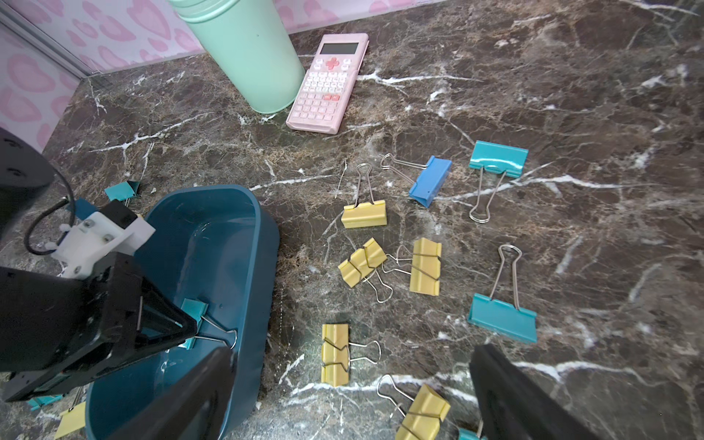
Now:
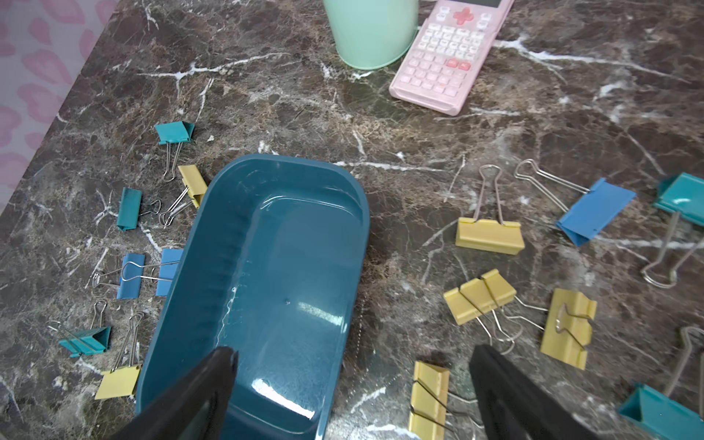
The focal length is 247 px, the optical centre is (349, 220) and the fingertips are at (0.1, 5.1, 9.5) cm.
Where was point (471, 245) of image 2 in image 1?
[352, 224]
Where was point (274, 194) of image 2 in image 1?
[204, 222]
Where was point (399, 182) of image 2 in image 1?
[301, 191]
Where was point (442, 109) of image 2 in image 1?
[325, 131]
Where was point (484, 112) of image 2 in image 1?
[356, 127]
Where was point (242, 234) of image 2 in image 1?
[181, 260]
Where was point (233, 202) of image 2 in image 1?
[168, 234]
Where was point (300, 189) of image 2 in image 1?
[223, 211]
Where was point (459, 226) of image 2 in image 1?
[344, 213]
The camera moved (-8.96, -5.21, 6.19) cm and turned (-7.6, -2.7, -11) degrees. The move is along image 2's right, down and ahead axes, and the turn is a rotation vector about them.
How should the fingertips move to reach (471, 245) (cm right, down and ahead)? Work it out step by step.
Match in image 1: (352, 224)
Lens distortion: small
Corrected for the turn = (352, 224) rotated by (7.6, 2.7, 11) degrees = (366, 193)
Parallax in x = 366 - 471 = -105 px
Pixels from centre = 366 - 349 = 17 px
Depth = (focal length * move right - pixels from centre * move ahead) / parallax = (247 * (-8.96) - 17 * 6.19) / (-105) = (-2213.12 - 105.23) / (-105) = -2318.35 / (-105) = 22.1 cm
Right of the camera ~ 10.9 cm
Down from the camera ~ 2.0 cm
Offset = (right, down, depth) - fingertips = (10.9, 2.0, 22.1) - (0.1, 5.1, 9.5) = (10.8, -3.1, 12.6) cm
Between the fingers? no
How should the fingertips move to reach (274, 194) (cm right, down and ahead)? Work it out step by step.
Match in image 1: (204, 222)
Lens distortion: small
Corrected for the turn = (204, 222) rotated by (7.6, 2.7, 11) degrees = (223, 163)
Parallax in x = 223 - 274 = -51 px
Pixels from centre = 223 - 349 = -126 px
Depth = (focal length * move right - pixels from centre * move ahead) / parallax = (247 * (-8.96) - (-126) * 6.19) / (-51) = (-2213.12 - (-779.94)) / (-51) = -1433.18 / (-51) = 28.1 cm
Right of the camera = (x - centre x) * depth / focal length = (274 - 349) * 28.1 / 247 = -8.5 cm
Down from the camera = (y - centre y) * depth / focal length = (194 - 220) * 28.1 / 247 = -3.0 cm
Offset = (right, down, depth) - fingertips = (-8.5, -3.0, 28.1) - (0.1, 5.1, 9.5) = (-8.6, -8.1, 18.6) cm
Between the fingers? no
